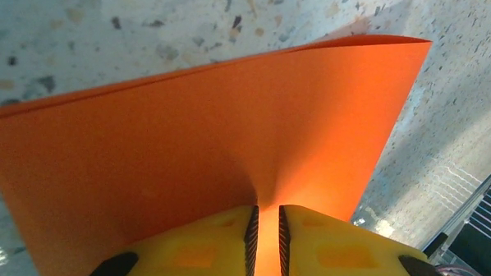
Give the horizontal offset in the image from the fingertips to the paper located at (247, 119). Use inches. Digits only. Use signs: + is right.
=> -0.2
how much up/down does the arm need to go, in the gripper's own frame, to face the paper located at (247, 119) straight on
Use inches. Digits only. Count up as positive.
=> +1.5
